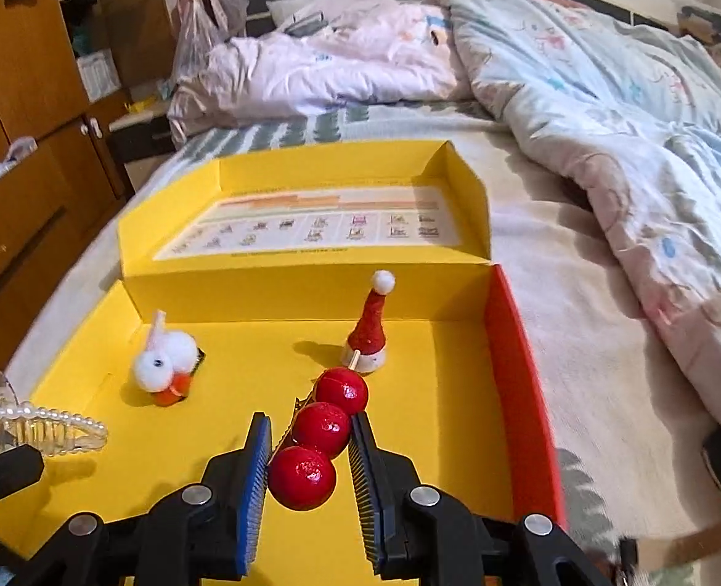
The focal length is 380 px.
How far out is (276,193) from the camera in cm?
46.3

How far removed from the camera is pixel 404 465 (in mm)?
88

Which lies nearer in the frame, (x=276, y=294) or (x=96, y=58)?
(x=276, y=294)

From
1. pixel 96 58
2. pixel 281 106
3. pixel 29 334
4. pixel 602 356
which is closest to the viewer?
pixel 602 356

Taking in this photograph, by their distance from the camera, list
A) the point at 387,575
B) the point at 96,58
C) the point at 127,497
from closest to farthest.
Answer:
the point at 387,575, the point at 127,497, the point at 96,58

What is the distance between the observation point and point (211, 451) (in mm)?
216

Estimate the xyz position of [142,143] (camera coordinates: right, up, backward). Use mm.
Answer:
(-849, 627, -1272)

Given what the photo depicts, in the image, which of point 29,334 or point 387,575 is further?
point 29,334

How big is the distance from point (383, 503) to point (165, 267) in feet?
0.989

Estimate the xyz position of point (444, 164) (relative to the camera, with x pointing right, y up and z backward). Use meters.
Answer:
(0.113, 0.168, -0.475)

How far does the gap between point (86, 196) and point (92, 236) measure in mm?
175

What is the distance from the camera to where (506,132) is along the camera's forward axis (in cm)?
62.7

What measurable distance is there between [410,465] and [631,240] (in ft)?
1.157

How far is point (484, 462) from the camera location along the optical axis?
0.199m

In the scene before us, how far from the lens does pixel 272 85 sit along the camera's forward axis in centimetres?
70.2

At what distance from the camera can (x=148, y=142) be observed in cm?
127.0

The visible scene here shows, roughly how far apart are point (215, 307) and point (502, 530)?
0.962 feet

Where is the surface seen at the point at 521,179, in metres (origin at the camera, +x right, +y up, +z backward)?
(0.228, 0.161, -0.487)

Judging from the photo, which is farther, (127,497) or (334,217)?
(334,217)

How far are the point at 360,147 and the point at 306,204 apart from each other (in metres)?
0.134

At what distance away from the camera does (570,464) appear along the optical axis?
0.196 m

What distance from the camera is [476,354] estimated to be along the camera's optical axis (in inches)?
10.60

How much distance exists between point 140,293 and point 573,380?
14.69 inches
